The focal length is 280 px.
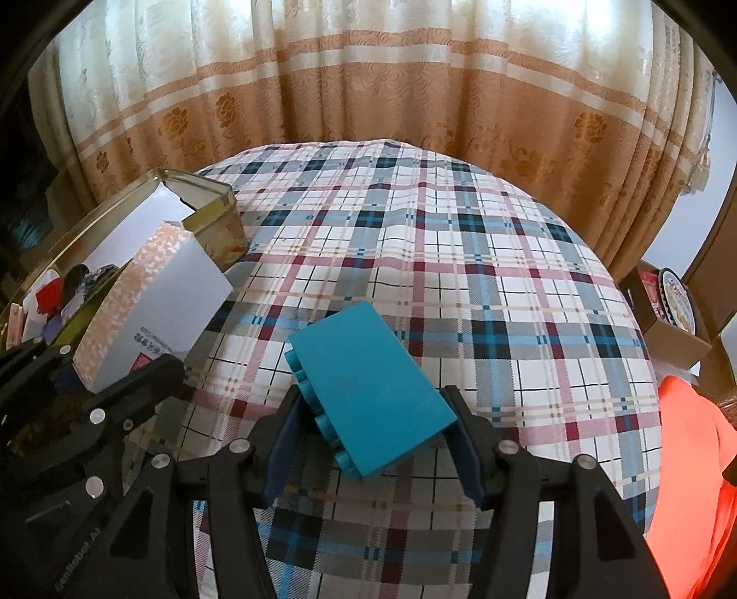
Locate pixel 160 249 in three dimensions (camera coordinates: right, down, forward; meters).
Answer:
(-0.085, -0.027, 0.088)

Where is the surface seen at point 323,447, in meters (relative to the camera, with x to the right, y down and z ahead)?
(-0.021, 0.057, 0.113)

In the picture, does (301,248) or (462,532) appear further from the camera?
(301,248)

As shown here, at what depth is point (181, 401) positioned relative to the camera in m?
0.124

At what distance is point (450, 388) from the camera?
0.105 metres

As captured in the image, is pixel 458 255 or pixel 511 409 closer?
pixel 511 409

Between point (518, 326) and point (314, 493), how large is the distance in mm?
135

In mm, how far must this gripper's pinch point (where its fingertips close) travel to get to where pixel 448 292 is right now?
77

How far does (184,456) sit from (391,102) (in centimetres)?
54.0

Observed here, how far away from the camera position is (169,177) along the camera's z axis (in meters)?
0.222

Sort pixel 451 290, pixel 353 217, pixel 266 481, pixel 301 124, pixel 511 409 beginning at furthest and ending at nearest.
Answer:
pixel 301 124 → pixel 353 217 → pixel 451 290 → pixel 511 409 → pixel 266 481

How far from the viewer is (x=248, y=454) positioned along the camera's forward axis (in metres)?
0.072

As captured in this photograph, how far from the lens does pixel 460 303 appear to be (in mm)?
159

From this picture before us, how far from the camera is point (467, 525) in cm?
8.7

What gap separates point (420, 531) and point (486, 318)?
11.5 centimetres

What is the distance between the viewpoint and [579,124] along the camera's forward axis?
0.379 m

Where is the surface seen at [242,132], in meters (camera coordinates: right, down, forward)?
(-0.287, -0.411, 0.485)

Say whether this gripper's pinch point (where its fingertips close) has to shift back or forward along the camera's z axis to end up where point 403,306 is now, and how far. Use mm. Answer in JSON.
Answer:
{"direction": "forward", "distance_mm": 31}

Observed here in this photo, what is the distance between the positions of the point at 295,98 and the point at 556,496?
627 mm

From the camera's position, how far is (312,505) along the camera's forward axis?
9.7 cm

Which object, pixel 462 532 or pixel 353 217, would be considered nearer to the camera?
pixel 462 532

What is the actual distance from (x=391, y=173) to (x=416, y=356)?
0.664ft

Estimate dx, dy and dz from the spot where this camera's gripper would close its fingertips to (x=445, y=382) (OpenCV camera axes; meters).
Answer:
(0.034, -0.005, 0.001)

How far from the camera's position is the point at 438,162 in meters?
0.272

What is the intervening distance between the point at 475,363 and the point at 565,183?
25.02 inches

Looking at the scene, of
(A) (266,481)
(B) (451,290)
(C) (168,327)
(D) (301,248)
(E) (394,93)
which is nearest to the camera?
(A) (266,481)

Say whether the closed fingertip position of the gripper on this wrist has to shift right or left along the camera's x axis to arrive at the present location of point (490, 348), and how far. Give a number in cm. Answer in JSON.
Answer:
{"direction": "right", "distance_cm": 6.1}
